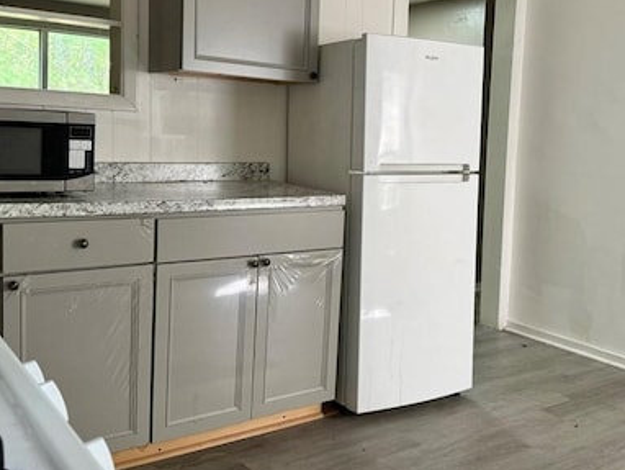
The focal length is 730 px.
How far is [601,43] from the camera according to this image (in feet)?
12.2

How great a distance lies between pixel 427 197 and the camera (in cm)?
304

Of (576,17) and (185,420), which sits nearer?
(185,420)

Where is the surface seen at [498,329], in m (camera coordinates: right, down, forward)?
(1.13, 0.58, 4.40)

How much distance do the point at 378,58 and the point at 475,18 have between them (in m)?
2.27

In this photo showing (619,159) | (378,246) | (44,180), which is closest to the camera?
(44,180)

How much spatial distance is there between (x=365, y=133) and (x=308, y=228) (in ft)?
1.43

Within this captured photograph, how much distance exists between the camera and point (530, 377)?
359 cm

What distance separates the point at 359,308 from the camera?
2.98 m

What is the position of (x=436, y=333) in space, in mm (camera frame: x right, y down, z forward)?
(540, 427, 3173)

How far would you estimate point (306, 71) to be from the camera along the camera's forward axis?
308cm

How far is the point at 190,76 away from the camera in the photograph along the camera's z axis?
121 inches

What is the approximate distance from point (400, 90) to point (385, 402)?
129cm

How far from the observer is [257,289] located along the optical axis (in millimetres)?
2771

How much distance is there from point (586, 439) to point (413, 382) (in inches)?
28.8

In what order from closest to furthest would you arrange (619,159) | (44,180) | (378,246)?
(44,180)
(378,246)
(619,159)

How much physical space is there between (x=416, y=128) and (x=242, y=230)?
2.76 feet

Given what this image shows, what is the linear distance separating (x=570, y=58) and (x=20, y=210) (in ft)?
9.71

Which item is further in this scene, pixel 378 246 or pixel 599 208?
pixel 599 208

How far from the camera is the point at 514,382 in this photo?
3518mm

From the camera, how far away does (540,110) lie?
409cm

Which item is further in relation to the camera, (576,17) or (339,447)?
(576,17)

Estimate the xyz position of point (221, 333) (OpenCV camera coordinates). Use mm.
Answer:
(-326, 355, 2723)
